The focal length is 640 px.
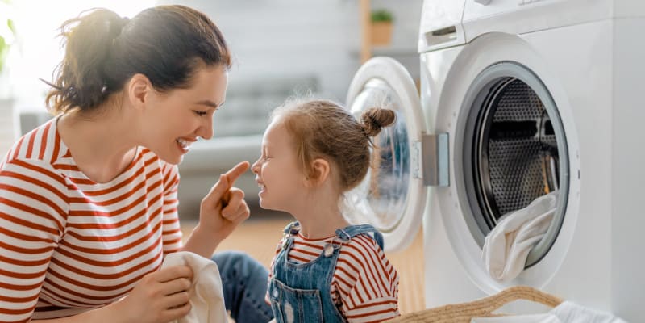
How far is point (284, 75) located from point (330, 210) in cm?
303

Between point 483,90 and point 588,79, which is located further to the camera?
point 483,90

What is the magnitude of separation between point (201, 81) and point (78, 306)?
0.45 meters

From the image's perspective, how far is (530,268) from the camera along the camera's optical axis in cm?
111

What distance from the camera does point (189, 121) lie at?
3.49 feet

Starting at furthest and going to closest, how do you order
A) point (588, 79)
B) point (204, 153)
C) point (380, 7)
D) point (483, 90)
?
point (380, 7)
point (204, 153)
point (483, 90)
point (588, 79)

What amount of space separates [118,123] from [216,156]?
2.21 meters

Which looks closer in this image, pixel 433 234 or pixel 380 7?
pixel 433 234

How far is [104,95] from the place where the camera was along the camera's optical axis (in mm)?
1069

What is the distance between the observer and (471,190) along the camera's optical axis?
1338 mm

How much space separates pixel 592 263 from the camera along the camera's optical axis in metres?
0.95

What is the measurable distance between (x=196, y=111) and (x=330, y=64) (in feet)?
10.4

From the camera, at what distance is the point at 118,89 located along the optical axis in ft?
3.50

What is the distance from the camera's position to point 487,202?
4.38 ft

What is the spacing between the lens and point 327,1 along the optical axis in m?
4.06

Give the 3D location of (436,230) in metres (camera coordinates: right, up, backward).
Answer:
(0.25, -0.15, -1.41)

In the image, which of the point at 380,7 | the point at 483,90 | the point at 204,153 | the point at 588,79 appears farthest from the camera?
the point at 380,7

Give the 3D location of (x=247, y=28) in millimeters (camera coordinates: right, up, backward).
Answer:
(-487, 857, -4113)

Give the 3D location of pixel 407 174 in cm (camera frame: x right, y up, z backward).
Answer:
(20, -3, -150)

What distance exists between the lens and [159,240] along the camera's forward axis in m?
1.24

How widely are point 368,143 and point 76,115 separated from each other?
1.72ft

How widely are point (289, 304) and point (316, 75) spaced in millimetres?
3060

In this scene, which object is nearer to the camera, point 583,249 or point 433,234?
point 583,249
